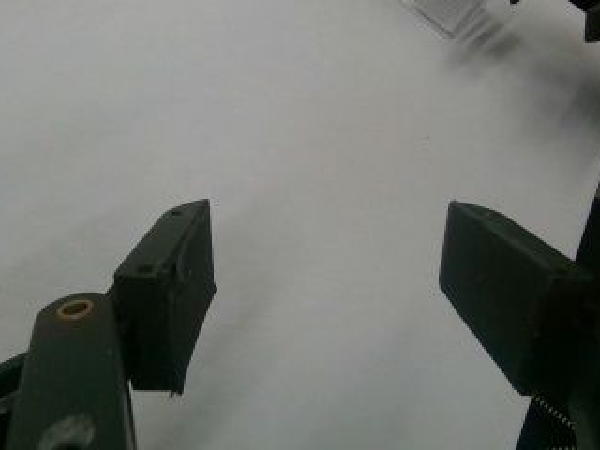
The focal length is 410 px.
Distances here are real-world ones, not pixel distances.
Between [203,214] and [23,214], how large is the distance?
9.4 centimetres

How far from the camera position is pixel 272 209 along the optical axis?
188 millimetres

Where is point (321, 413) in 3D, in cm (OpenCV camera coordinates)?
(0.8, 7.0, 15.2)

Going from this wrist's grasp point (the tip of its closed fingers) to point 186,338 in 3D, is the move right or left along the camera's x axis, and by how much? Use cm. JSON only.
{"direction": "left", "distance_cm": 2.9}

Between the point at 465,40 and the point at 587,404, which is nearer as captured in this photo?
the point at 587,404

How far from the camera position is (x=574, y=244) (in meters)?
0.26

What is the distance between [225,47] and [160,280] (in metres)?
0.20

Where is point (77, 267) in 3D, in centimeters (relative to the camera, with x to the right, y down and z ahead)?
(-8.1, 1.5, 14.5)

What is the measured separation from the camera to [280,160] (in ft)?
0.67

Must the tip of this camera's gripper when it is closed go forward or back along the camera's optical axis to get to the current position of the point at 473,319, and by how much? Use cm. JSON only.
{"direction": "back", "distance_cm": 1.9}

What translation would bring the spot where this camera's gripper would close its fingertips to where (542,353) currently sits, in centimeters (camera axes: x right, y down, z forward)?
(3.7, 2.1, -3.8)

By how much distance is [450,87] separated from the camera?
293mm

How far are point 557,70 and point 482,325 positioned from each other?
37.2 cm

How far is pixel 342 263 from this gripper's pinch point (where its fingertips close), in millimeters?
78

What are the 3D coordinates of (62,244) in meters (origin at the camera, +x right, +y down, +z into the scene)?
(-0.088, 0.007, 0.147)

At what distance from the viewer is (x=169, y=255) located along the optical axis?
0.07m

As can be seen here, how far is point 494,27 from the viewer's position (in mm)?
364

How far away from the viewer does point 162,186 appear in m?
0.17

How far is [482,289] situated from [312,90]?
17.8 centimetres

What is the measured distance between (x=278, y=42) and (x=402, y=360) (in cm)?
19.4

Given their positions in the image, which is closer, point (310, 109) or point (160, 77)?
point (160, 77)

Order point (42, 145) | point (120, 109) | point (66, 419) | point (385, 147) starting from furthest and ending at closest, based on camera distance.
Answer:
point (385, 147), point (120, 109), point (42, 145), point (66, 419)

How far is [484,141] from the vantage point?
27.6 cm

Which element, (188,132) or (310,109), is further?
(310,109)

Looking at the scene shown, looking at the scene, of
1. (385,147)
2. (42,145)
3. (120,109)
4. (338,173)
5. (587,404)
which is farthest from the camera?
(385,147)

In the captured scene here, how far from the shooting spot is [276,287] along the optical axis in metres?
0.17

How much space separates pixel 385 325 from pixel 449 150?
131 millimetres
